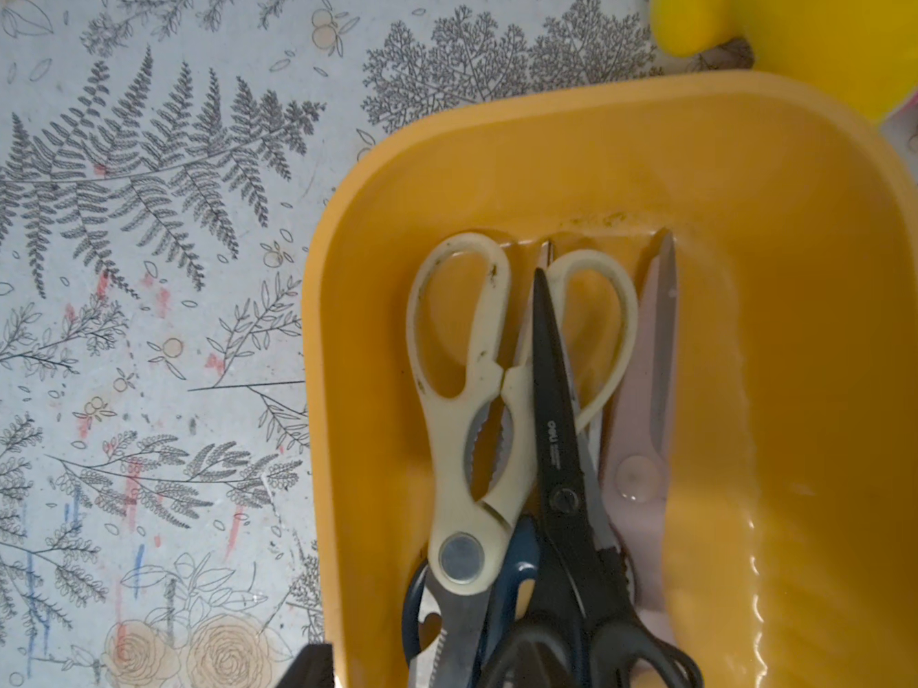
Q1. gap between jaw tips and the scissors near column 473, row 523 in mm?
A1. Around 65mm

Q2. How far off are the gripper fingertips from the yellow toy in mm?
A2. Around 189mm

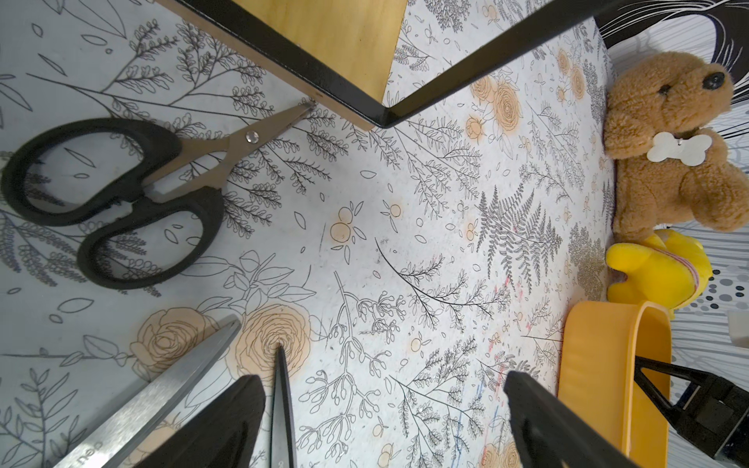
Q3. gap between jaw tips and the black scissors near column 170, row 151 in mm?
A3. Around 119mm

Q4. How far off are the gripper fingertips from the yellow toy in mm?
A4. Around 443mm

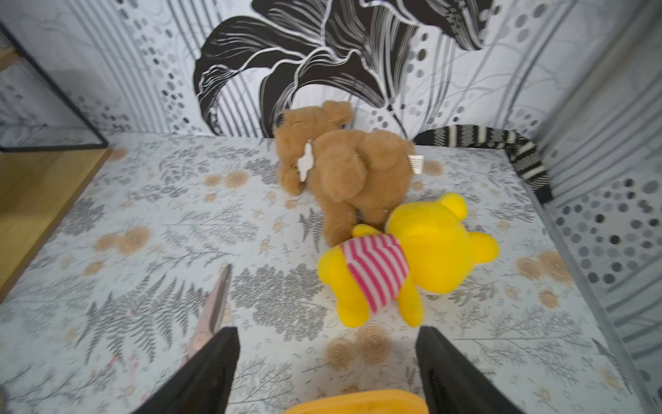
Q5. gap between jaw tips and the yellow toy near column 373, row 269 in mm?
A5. Around 145mm

